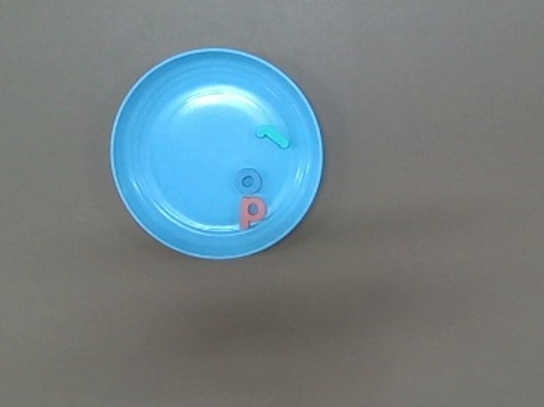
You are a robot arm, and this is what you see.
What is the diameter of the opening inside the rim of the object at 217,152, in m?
About 0.185 meters.
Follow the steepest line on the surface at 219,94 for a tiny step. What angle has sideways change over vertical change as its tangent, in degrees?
About 88°.
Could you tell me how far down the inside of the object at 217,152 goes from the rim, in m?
About 0.018 meters.
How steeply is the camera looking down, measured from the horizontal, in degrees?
About 80°.
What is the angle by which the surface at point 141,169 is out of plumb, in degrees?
About 64°.
